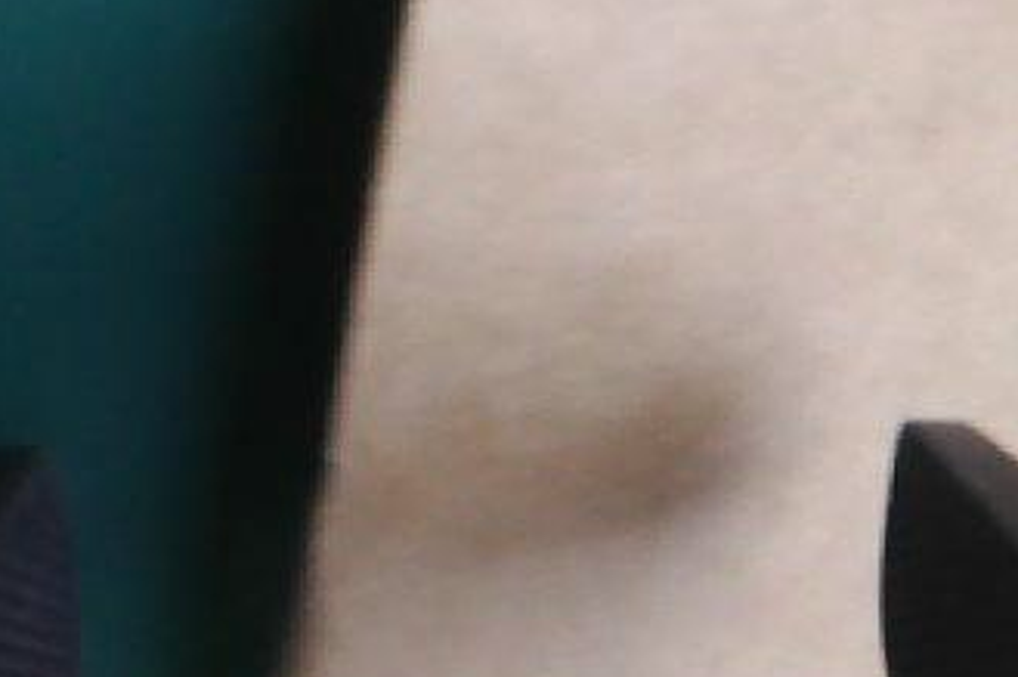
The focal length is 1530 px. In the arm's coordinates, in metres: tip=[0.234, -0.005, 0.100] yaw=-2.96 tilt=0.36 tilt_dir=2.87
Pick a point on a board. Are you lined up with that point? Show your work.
Board: at (883, 38)
Going straight down, the gripper lands at: (449, 478)
Error right in the image ≈ 0.041 m
Error up in the image ≈ 0.030 m
Image right, in the arm's axes = (cos(yaw), sin(yaw)) = (cos(-2.96), sin(-2.96)) = (-0.984, -0.181)
Image up, in the arm's axes = (-sin(yaw), cos(yaw)) = (0.181, -0.984)
Move = error right * image right + error up * image up = 0.041 * (-0.984, -0.181) + 0.030 * (0.181, -0.984) = (-0.035, -0.037) m
Goal = tip + move = (0.234, -0.005) + (-0.035, -0.037) = (0.199, -0.042) m
Length of the move = sqrt((-0.035)^2 + (-0.037)^2) = 0.051 m
Lined up (within 0.02 m)? 0.051 >= 0.02, so no
